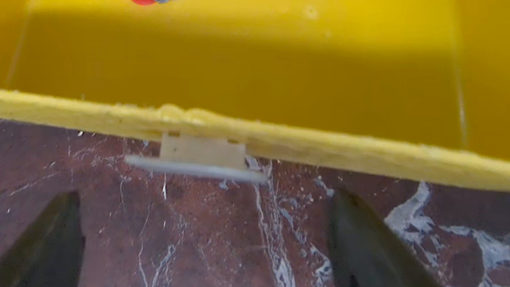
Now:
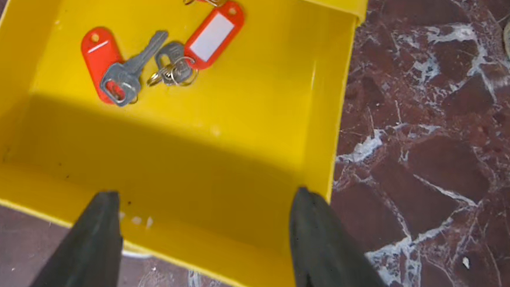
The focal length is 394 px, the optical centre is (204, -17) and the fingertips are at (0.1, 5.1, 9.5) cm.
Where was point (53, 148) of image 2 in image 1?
[67, 79]
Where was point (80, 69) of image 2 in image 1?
out of view
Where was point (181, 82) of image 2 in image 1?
out of view
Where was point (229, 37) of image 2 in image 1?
out of view
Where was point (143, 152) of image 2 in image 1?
[205, 60]
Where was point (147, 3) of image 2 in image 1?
out of view
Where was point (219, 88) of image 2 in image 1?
out of view
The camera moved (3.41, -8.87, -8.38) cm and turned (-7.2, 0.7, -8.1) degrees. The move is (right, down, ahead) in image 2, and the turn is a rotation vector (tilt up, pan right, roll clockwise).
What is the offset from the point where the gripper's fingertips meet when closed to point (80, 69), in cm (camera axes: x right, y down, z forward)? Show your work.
In image 1: out of view, so can't triangulate
Depth ~ 26.2 cm
Right of the camera ~ -8.2 cm
Down from the camera ~ 5.3 cm
Offset = (right, down, depth) - fingertips = (-8.2, 5.3, 26.2) - (0.1, 5.1, 9.5) = (-8.3, 0.2, 16.7) cm
If I closed now, would that point be between the fingertips? no
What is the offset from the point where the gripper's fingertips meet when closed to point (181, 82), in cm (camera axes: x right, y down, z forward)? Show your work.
In image 1: out of view, so can't triangulate
Depth ~ 25.4 cm
Right of the camera ~ -1.5 cm
Down from the camera ~ 5.9 cm
Offset = (right, down, depth) - fingertips = (-1.5, 5.9, 25.4) - (0.1, 5.1, 9.5) = (-1.6, 0.8, 15.9) cm
If I closed now, would that point be between the fingertips? no
